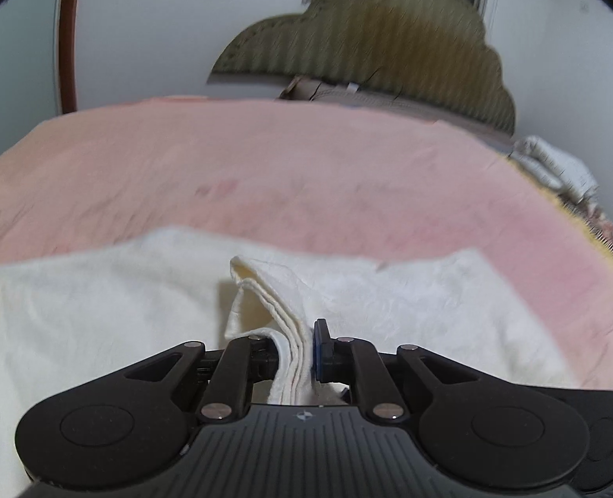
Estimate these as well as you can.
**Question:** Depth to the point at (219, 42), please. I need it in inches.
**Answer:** 43.1 inches

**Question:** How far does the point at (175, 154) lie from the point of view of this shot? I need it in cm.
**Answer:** 36.3 centimetres

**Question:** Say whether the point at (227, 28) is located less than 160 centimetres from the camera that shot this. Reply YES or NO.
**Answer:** YES

